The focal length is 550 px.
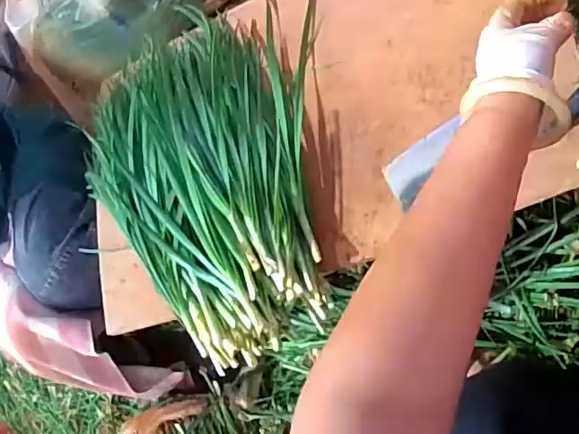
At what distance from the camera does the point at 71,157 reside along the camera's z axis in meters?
0.958

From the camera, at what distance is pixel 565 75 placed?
46.9 centimetres

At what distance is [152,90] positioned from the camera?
0.719 meters

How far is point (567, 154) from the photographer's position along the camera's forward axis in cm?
46.2

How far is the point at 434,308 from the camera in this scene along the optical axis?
0.896 ft

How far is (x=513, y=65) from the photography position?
337 mm

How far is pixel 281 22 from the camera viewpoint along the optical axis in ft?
2.269

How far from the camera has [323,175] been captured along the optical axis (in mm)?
599
